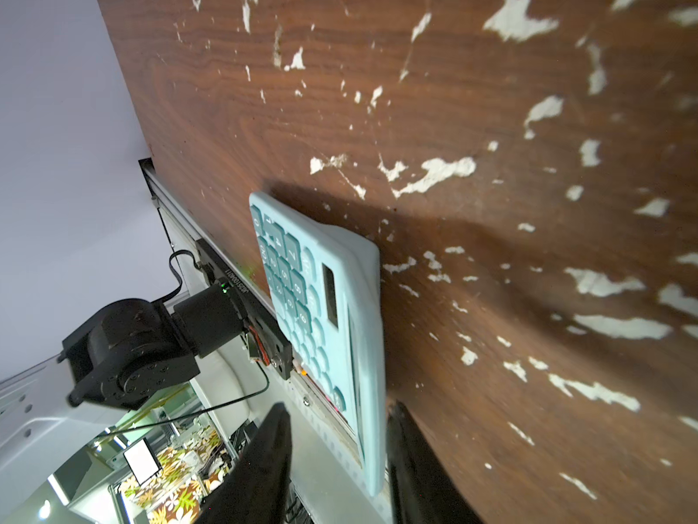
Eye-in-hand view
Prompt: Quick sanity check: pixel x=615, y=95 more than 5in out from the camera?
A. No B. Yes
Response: A

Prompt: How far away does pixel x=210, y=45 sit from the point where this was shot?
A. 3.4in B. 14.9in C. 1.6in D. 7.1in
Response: D

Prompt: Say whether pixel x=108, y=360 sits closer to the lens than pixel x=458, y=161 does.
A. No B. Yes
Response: A

